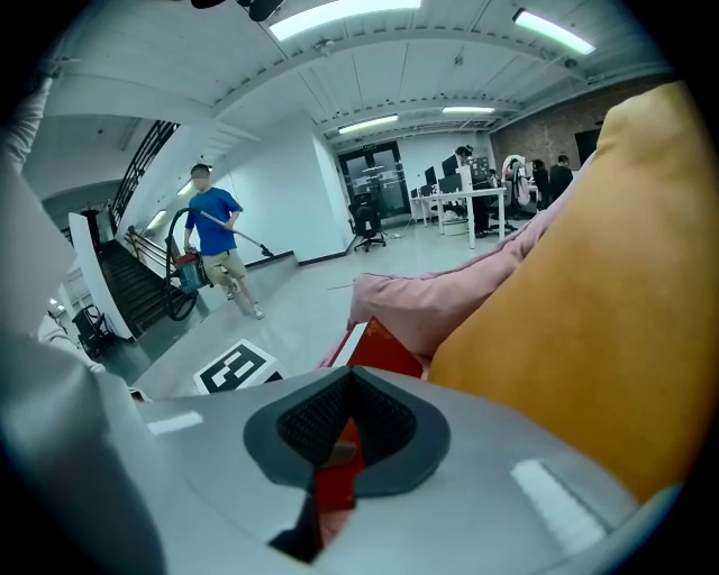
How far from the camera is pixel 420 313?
31.9 cm

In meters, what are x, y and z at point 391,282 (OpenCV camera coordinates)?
(0.078, -0.002, 0.382)

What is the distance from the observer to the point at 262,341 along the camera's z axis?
1329 mm

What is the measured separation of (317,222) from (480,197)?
2.936 m

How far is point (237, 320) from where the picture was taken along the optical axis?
176.1cm

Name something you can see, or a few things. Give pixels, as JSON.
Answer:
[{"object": "blue shirt", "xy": [212, 220]}]

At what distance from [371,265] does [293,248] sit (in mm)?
1828

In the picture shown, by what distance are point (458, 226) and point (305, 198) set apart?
9.351 ft

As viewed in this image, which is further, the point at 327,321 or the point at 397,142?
the point at 397,142

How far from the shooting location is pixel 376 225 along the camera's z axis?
2.890 meters

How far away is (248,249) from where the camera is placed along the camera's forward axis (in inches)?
134.97

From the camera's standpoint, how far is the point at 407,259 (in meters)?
2.258

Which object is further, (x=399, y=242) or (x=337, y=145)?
(x=337, y=145)

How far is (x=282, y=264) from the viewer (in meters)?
2.867

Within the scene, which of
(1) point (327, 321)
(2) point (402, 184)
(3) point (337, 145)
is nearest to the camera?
(1) point (327, 321)

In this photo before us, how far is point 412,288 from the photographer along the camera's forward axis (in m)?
0.347

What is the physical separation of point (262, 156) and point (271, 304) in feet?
9.483

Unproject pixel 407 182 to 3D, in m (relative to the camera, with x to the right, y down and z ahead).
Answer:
(1.516, -3.075, 4.616)
